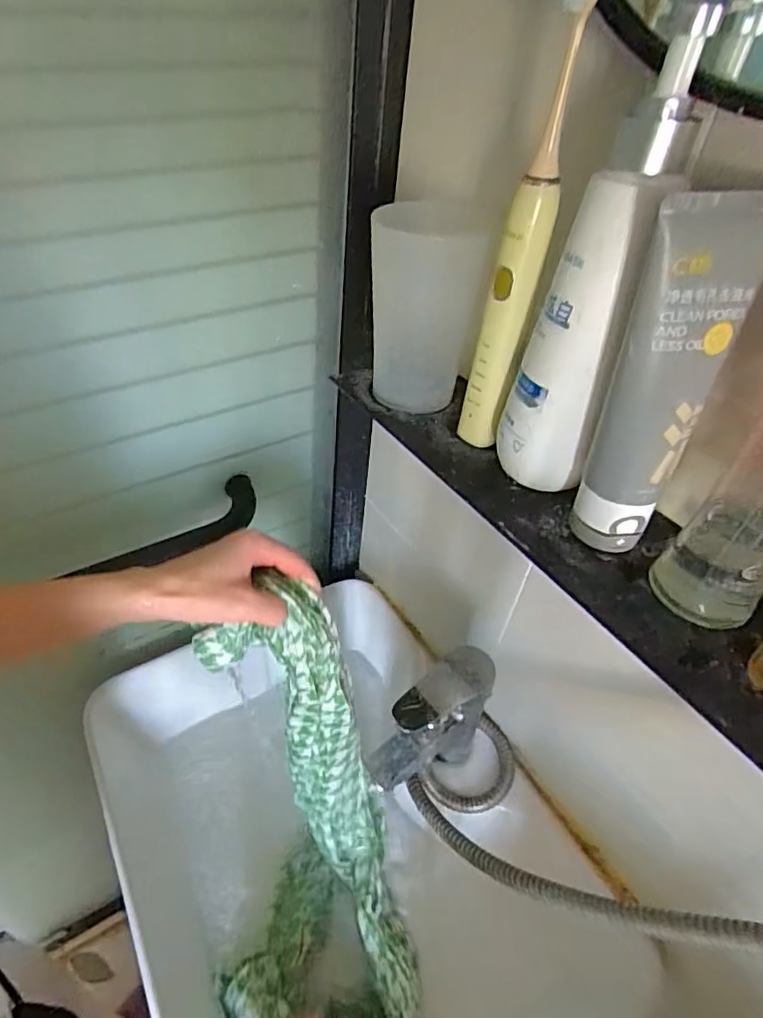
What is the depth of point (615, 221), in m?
0.246
